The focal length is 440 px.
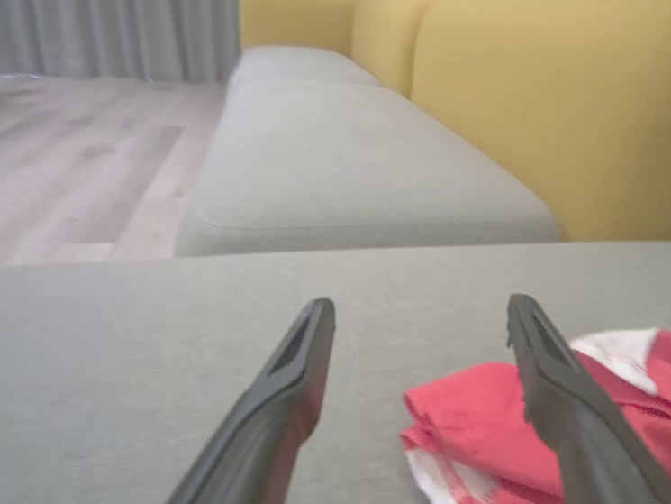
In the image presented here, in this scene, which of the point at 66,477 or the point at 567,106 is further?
the point at 567,106

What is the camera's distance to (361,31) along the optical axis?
2344mm

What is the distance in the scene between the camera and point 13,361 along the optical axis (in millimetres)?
300

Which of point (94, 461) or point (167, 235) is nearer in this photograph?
point (94, 461)

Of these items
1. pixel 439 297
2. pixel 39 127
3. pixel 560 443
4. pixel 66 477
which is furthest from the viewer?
pixel 39 127

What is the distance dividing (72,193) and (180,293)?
138.2cm

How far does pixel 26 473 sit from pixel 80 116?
2.598 m

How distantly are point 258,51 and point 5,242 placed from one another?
1495 millimetres

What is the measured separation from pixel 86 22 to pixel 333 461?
391.7cm

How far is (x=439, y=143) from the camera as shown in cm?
87.2

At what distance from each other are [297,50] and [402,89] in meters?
1.001

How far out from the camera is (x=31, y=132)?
2.132 metres

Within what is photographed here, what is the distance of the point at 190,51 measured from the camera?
3498mm

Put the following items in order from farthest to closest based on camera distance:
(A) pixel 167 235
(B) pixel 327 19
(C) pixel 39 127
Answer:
(B) pixel 327 19 → (C) pixel 39 127 → (A) pixel 167 235

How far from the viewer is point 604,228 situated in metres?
0.628

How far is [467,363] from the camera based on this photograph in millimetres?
276

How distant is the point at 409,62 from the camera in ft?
5.207

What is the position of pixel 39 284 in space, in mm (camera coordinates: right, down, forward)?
(-235, 27, 393)

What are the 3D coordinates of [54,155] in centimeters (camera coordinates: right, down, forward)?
(-105.1, -36.2, 186.9)

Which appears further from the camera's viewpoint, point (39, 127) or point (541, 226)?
point (39, 127)

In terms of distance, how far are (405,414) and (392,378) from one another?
2.9cm

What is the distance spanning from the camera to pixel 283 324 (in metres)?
0.324

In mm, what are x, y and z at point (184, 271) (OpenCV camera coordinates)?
(-128, 18, 408)
